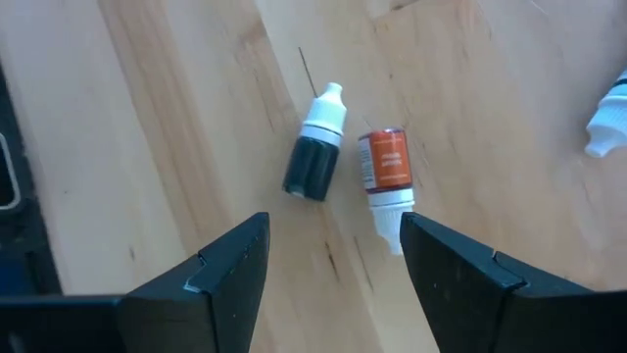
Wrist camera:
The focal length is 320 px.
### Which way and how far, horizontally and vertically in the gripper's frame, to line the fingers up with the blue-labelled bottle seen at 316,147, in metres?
The sideways and vertical offset from the gripper's axis to the blue-labelled bottle seen at 316,147 is 0.009 metres left and 0.022 metres up.

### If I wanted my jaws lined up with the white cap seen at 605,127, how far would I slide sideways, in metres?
0.094 metres right or so.

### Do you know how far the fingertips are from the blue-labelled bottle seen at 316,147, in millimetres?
The fingertips are 35 millimetres from the blue-labelled bottle seen at 316,147.

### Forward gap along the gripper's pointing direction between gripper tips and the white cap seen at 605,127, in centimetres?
Something like 1.6 centimetres.

